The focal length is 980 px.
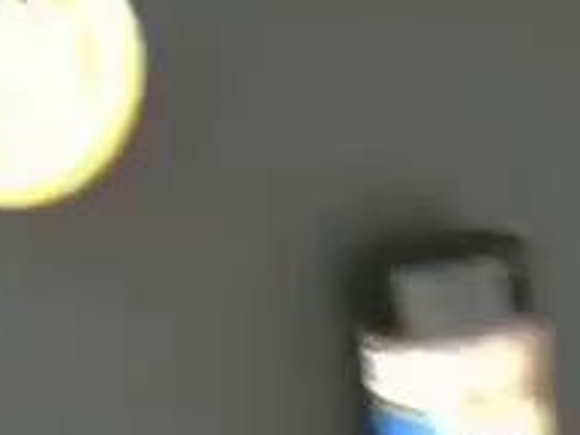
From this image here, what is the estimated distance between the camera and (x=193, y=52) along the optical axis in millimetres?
289

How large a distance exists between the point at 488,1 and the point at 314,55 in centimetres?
5.2

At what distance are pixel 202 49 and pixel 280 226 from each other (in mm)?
57

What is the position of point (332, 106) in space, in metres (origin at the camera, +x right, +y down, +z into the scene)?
(0.011, -0.032, 0.299)

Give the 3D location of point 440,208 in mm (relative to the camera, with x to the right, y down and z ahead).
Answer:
(43, -2, 310)

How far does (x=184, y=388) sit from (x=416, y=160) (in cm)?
9.7

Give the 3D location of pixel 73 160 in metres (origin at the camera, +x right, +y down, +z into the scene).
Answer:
(-0.041, -0.011, 0.182)

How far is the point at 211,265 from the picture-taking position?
298 millimetres

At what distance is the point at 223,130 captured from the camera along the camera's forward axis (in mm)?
293

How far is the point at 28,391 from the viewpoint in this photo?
290mm

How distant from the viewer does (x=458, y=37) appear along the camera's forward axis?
30.5cm

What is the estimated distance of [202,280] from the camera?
0.298 meters

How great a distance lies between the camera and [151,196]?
0.291 m

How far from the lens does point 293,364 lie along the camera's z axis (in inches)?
12.08

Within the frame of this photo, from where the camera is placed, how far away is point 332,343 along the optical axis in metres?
0.308

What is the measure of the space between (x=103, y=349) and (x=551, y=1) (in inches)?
6.48
